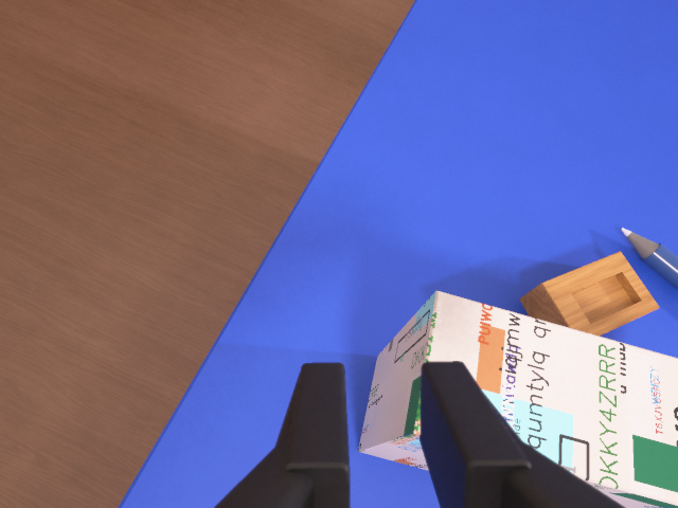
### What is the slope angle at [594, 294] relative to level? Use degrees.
0

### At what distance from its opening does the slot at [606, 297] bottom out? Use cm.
0.6

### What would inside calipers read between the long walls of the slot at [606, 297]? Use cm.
1.9

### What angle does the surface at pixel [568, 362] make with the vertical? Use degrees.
90

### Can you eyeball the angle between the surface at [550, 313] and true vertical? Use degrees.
0

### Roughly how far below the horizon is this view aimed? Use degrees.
63

